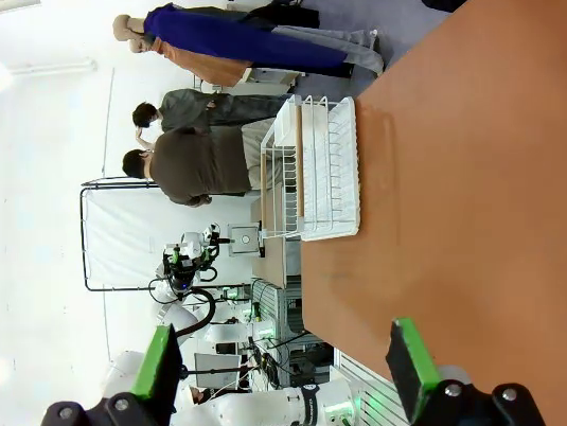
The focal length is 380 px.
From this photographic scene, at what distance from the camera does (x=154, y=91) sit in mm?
4370

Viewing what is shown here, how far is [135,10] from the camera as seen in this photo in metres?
3.748

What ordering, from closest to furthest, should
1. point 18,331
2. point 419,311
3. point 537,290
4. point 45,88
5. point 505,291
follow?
1. point 537,290
2. point 505,291
3. point 419,311
4. point 18,331
5. point 45,88

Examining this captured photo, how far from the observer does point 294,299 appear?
7.086 feet

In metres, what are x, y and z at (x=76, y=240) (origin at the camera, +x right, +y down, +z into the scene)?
(-2.297, 0.273, 3.835)

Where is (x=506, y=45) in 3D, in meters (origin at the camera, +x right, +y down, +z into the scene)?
(0.274, -0.213, 0.389)

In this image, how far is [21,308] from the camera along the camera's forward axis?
139.71 inches

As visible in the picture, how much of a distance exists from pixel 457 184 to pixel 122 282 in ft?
12.780

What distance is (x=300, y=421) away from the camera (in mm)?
994

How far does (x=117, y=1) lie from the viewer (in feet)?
11.628

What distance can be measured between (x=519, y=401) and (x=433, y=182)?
1.683 ft

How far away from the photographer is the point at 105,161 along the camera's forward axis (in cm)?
410.0

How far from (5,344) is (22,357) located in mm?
263

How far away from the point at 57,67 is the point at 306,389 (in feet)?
15.982

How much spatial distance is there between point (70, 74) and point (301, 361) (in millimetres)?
4279

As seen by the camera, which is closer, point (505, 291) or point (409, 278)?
point (505, 291)

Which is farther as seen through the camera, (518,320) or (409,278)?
(409,278)

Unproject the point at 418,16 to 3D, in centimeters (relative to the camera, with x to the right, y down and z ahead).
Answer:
(76.4, -114.1, 191.7)

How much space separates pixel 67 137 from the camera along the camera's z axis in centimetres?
398.9

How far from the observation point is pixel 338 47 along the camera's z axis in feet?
7.314

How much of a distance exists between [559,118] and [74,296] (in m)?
4.404

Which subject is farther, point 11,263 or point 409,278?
point 11,263

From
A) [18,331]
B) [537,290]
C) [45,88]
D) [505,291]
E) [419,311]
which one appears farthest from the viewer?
[45,88]
